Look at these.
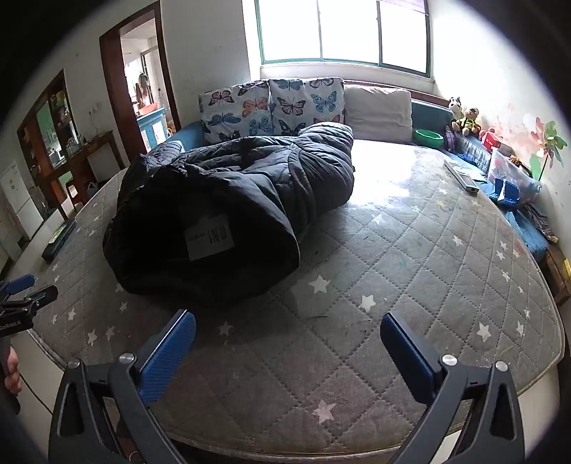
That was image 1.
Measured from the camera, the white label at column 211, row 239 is 20.4 cm away.
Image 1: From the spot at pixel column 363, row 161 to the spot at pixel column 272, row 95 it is 119.2 cm.
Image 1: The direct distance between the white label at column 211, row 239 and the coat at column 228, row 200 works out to 6.1 cm.
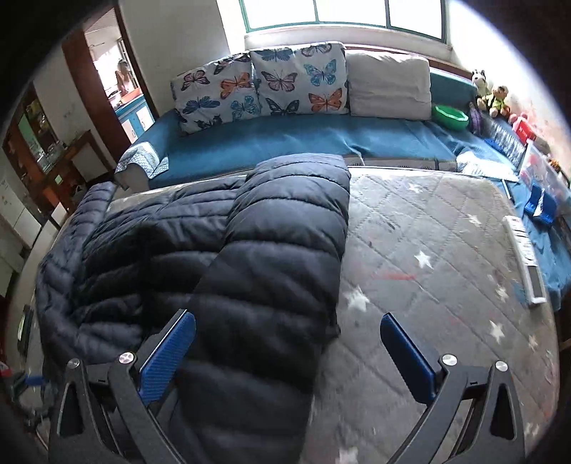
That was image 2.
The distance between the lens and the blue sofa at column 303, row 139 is 86.8 cm.
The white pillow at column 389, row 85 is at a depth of 84.8 cm.
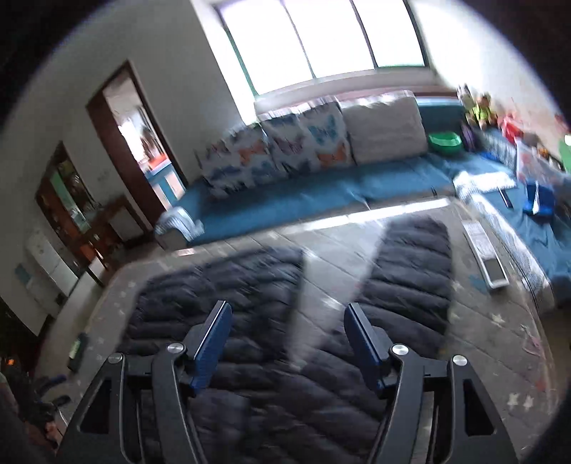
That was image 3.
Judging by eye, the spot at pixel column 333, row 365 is 21.3 cm from the camera.
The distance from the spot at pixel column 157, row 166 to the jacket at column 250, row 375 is 297.3 cm.
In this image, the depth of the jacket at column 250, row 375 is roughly 22.3 cm.
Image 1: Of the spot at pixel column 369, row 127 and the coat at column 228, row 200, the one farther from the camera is the spot at pixel column 369, row 127.
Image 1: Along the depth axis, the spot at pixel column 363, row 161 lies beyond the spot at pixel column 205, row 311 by 21.4 cm.
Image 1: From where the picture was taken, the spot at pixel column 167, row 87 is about 125.1 cm away.
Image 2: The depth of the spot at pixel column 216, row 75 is 91.1 cm.
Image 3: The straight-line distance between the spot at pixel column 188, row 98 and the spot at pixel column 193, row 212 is 89.9 cm.
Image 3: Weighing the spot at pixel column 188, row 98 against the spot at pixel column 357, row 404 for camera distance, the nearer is the spot at pixel column 357, row 404.
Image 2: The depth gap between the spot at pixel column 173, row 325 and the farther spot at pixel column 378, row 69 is 70.8 cm.
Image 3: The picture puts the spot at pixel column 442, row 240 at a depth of 29.5 cm.
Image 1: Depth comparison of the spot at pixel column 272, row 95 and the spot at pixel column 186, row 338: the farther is the spot at pixel column 272, row 95.
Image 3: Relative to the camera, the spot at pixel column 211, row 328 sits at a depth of 9.2 cm.
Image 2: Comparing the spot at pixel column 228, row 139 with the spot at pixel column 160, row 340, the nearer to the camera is the spot at pixel column 160, row 340.
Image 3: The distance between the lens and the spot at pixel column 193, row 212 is 126.0 cm.
